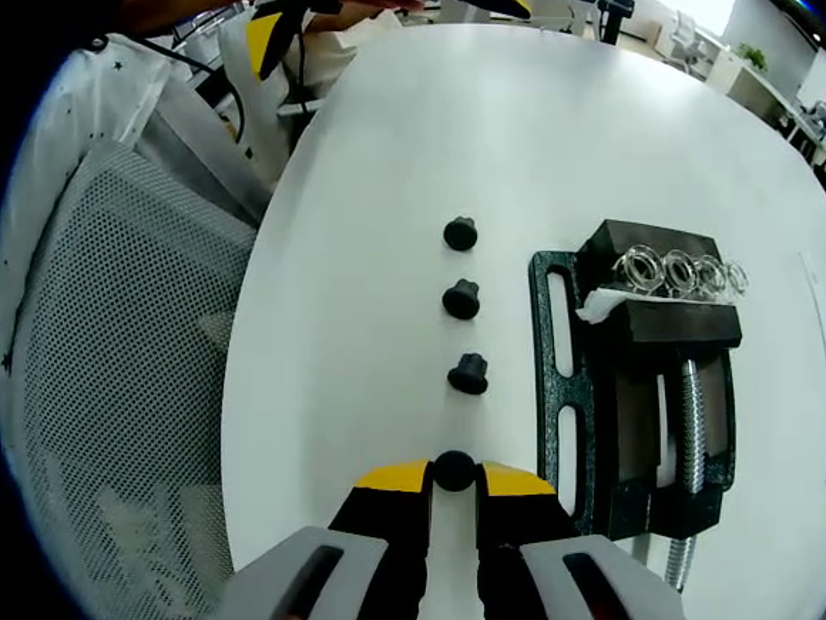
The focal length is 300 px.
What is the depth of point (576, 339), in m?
0.15
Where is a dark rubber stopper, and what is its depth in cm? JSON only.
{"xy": [455, 468], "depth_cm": 12.0}
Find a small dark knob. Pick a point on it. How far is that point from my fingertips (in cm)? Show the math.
Where the fingertips would meet: pixel (456, 457), depth ≈ 12.5 cm
Small dark knob: pixel (467, 376), depth ≈ 13.2 cm
Ahead = object depth - fingertip depth = 13.2 - 12.5 = 0.7 cm
Right of the fingertips ≈ 0.5 cm
Down from the fingertips ≈ -3.6 cm
Total distance = sqrt(ahead^2 + right^2 + down^2) = sqrt(0.7^2 + 0.5^2 + (-3.6)^2) = 3.7 cm
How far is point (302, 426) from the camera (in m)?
0.14
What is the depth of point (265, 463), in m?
0.13
